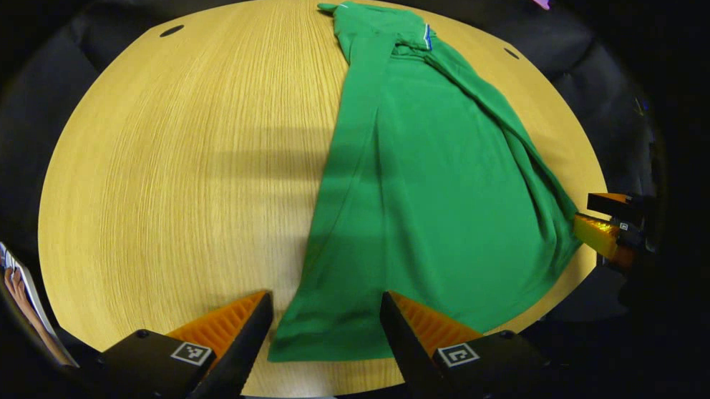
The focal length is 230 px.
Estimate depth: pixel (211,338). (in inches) 2.8 in
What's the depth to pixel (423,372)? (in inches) 2.7 in
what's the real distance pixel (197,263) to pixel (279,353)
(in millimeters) 102 mm
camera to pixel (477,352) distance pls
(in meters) 0.063 m
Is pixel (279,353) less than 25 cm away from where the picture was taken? yes
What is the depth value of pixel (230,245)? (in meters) 0.151 m
